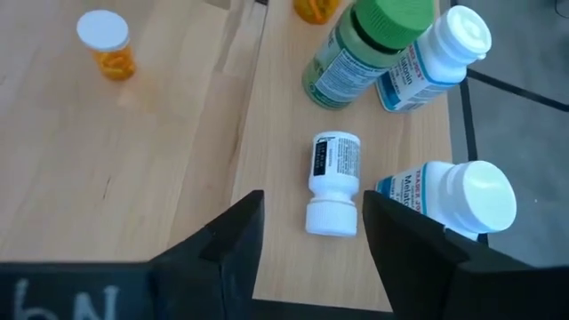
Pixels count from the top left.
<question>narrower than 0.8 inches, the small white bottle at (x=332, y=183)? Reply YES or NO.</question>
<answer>NO</answer>
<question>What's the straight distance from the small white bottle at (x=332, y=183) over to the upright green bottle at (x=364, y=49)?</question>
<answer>around 3.4 inches</answer>
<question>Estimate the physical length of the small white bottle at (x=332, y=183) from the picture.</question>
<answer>around 2.6 inches</answer>
